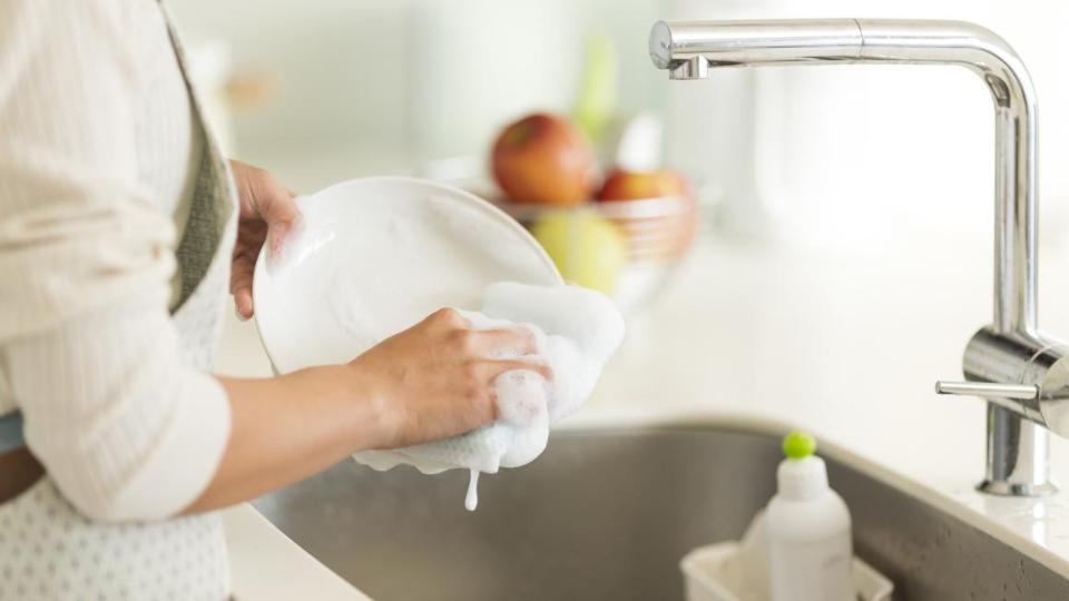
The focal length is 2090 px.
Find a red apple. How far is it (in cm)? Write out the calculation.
Location: (543, 161)
Endpoints: (494, 143), (590, 179)
Span in pixels = √((590 - 494)² + (179 - 143)²) = 103 px
True span ≈ 8.9 cm
Distance = focal length × true span / span in pixels = 2090 × 8.9 / 103 = 180.6 cm
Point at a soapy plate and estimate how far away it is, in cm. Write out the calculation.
Location: (384, 266)
Endpoints: (255, 306), (518, 224)
Span in pixels = √((518 - 255)² + (306 - 224)²) = 275 px
True span ≈ 16.3 cm
Distance = focal length × true span / span in pixels = 2090 × 16.3 / 275 = 123.9 cm
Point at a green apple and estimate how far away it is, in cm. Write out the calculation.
Location: (584, 247)
Endpoints: (542, 216), (619, 274)
Span in pixels = √((619 - 542)² + (274 - 216)²) = 96 px
True span ≈ 8.0 cm
Distance = focal length × true span / span in pixels = 2090 × 8.0 / 96 = 174.2 cm
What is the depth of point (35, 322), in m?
0.916
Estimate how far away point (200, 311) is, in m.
1.031
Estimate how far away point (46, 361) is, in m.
0.925
